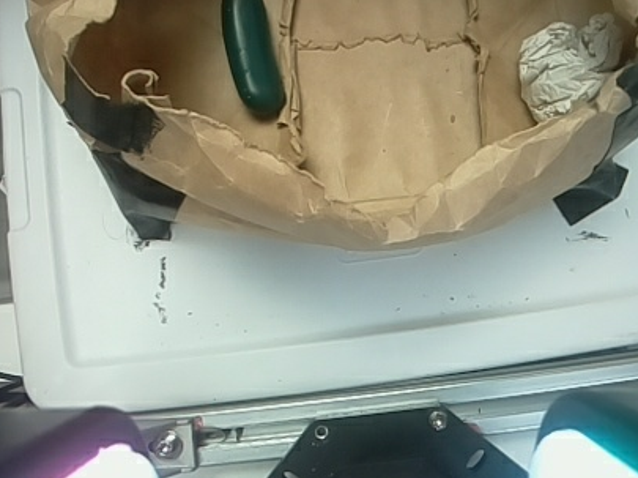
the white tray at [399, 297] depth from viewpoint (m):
0.296
